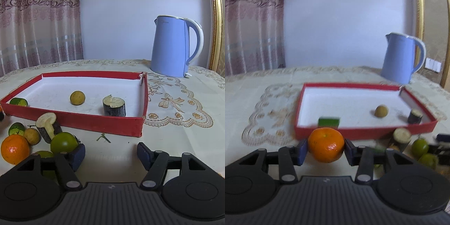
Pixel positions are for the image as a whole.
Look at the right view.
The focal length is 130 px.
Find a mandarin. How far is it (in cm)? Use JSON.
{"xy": [326, 145], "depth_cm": 12.9}
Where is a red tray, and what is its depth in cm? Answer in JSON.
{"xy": [364, 132], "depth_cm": 20.5}
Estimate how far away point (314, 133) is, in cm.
14.4
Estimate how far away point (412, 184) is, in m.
0.046
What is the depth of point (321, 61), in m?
1.194
